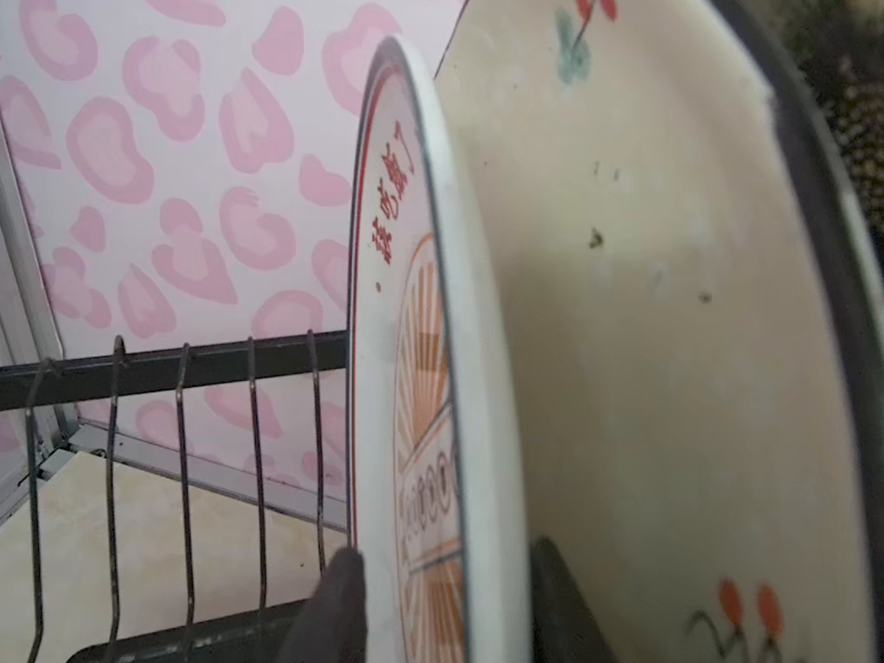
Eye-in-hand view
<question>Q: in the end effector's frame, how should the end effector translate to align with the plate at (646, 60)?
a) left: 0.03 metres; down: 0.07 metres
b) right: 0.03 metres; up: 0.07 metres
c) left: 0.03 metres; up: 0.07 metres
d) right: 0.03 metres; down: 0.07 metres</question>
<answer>b)</answer>
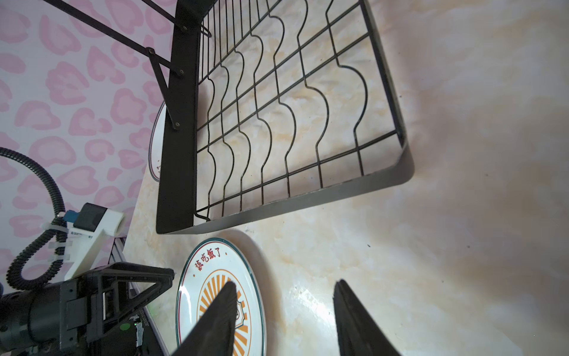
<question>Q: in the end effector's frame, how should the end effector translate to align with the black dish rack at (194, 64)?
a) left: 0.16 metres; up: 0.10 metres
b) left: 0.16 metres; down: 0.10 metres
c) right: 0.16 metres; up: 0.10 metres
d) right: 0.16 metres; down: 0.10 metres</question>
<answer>a)</answer>
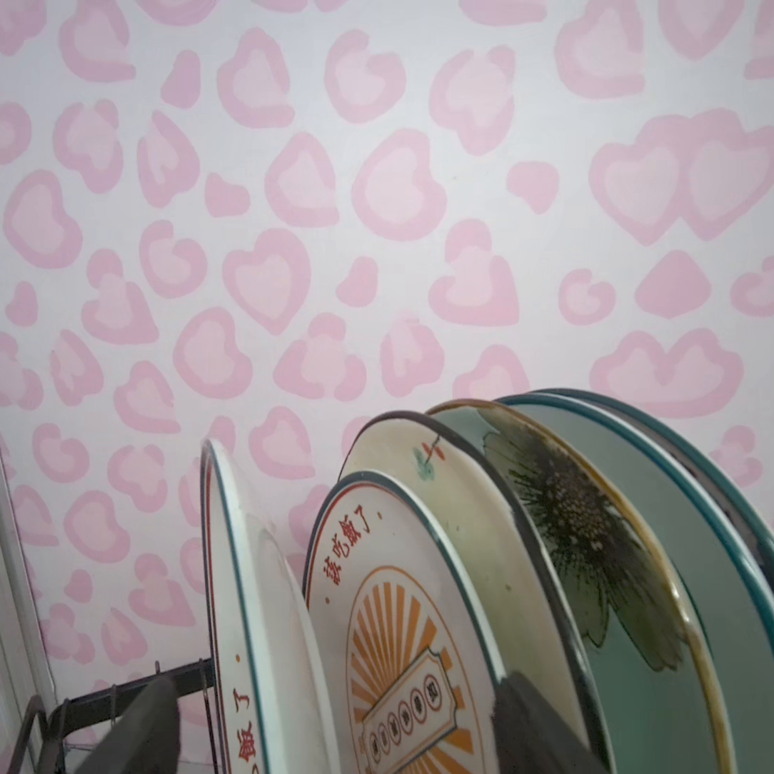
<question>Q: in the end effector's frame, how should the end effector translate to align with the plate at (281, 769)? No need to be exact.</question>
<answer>left: 0.01 metres; down: 0.01 metres</answer>
